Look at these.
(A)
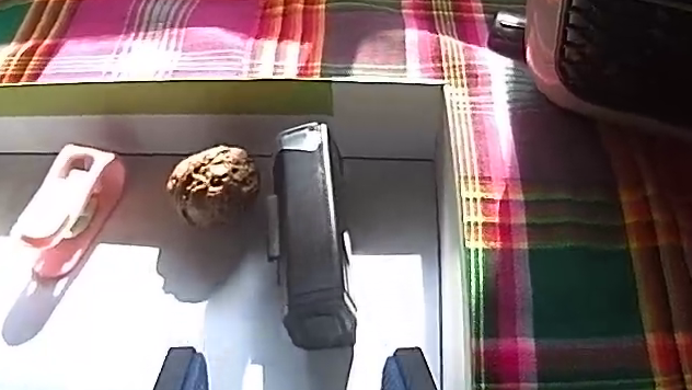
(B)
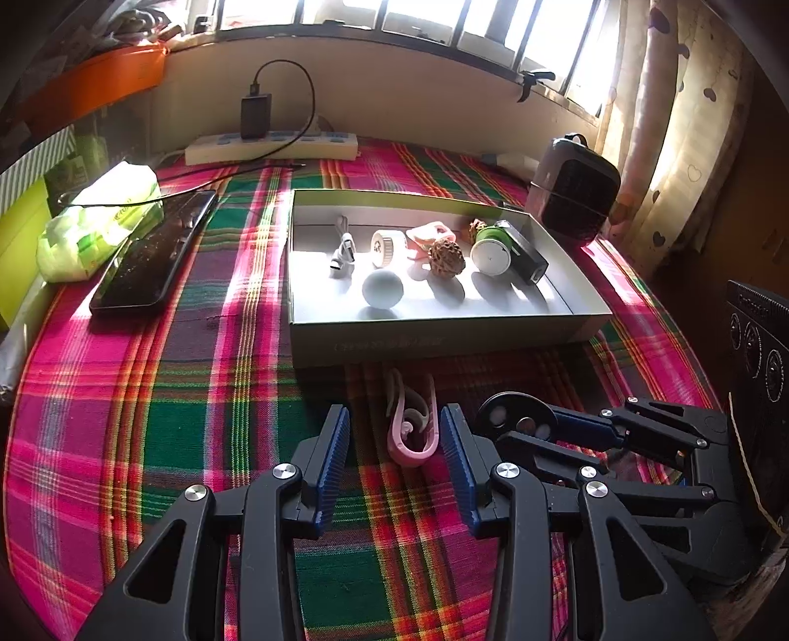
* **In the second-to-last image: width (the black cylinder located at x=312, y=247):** 2.2 cm.
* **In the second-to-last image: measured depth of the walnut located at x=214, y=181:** 20.6 cm.
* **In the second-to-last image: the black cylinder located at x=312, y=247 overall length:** 6.9 cm.
